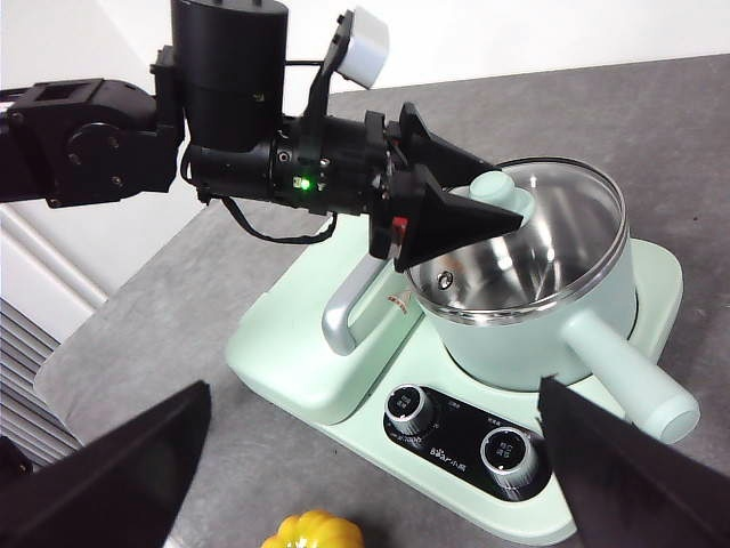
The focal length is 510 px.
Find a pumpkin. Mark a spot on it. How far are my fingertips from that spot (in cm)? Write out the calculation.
Where the fingertips would meet: at (378, 396), depth ~ 12.3 cm
Pumpkin: at (314, 532), depth ~ 37.5 cm
Ahead = object depth - fingertip depth = 37.5 - 12.3 = 25.2 cm
Right of the fingertips ~ -4.4 cm
Down from the fingertips ~ 15.9 cm
Total distance = sqrt(ahead**2 + right**2 + down**2) = sqrt(25.2**2 + (-4.4)**2 + 15.9**2) = 30.1 cm
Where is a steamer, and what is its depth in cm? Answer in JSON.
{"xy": [536, 321], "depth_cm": 31.5}
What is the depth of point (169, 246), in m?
0.92
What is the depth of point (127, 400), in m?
0.66
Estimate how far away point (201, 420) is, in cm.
11.6
